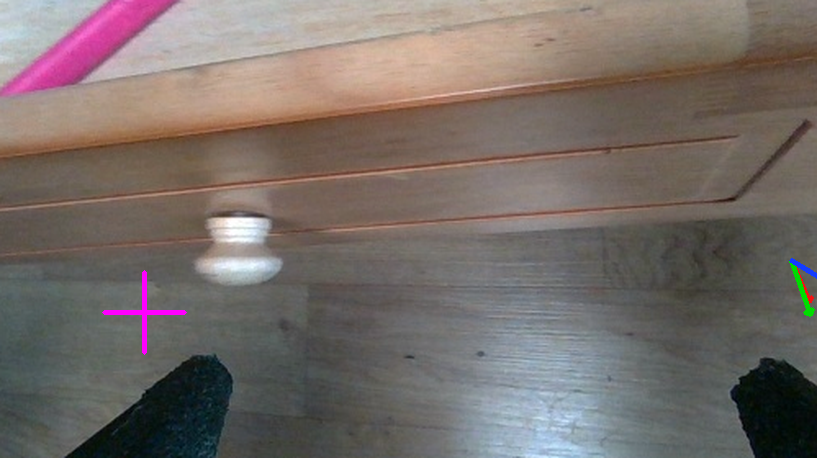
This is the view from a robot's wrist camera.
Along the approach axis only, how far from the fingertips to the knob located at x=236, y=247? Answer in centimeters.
9.1
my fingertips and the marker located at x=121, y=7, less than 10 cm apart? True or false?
false
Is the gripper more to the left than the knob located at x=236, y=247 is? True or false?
false
